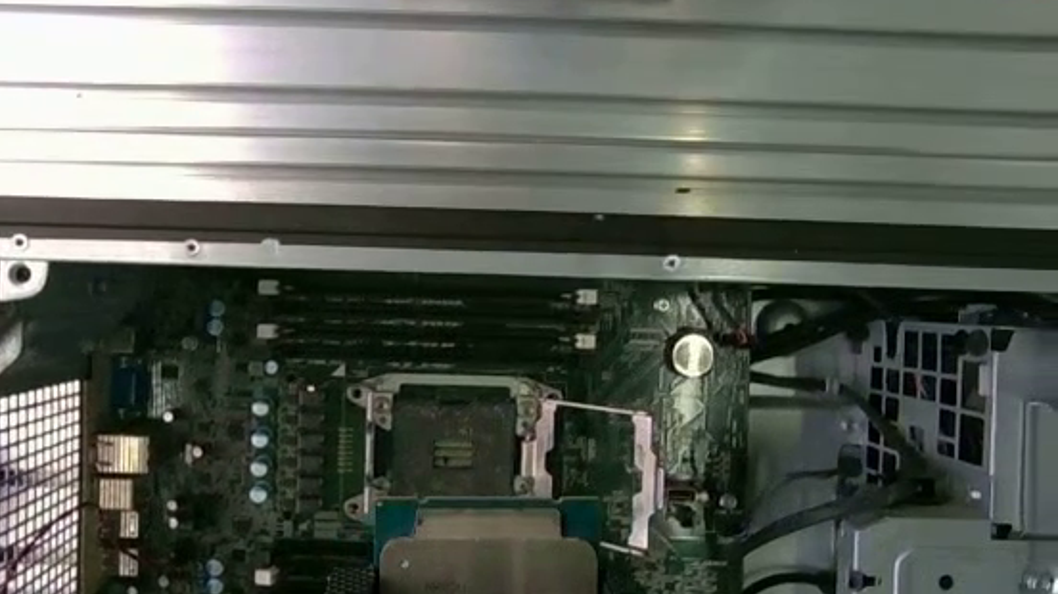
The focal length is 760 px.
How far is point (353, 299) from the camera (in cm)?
36.3
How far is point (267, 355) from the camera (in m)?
0.36
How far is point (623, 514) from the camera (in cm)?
36.6
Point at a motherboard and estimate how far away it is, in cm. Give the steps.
Pixel: (276, 401)
Edges: (94, 468), (744, 480)
Apparent size = √((744 − 94)² + (480 − 468)²) = 650 px
Physical size ≈ 30.2 cm
Distance from the camera = focal length × physical size ÷ apparent size = 760 × 30.2 ÷ 650 = 35.3 cm
